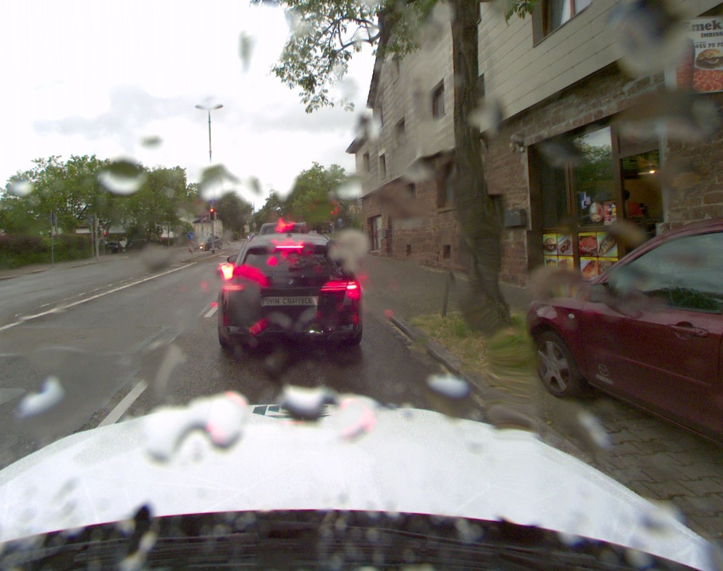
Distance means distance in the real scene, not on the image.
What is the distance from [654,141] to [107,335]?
8.59 m

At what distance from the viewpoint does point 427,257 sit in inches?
653

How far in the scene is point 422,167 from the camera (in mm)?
16686

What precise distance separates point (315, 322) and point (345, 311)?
390 mm

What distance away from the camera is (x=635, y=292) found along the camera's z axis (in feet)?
11.6

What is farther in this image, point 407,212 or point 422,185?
point 407,212

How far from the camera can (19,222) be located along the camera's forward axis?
4393cm

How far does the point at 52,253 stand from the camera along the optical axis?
22977 millimetres

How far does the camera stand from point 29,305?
9.25 m

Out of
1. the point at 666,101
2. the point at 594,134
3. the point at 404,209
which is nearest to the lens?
the point at 666,101

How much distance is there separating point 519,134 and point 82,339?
937 cm

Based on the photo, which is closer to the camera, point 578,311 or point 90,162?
point 578,311

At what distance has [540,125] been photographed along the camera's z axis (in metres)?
9.72

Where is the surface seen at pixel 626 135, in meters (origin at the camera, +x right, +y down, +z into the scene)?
(4.09, -2.38, 7.82)

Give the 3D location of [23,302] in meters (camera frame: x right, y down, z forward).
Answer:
(-7.84, 0.45, 9.64)

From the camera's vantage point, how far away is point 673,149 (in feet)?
22.6

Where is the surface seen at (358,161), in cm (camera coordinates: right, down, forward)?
(-28, -705, 2621)

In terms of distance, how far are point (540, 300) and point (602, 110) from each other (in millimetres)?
5201

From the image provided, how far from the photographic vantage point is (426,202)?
16.5 m

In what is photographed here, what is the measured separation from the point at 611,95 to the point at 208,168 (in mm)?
26890

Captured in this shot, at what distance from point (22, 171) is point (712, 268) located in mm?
62064

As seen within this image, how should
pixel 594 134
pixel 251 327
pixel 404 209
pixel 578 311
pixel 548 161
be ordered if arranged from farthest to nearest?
pixel 404 209
pixel 548 161
pixel 594 134
pixel 251 327
pixel 578 311

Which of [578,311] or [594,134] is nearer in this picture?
[578,311]
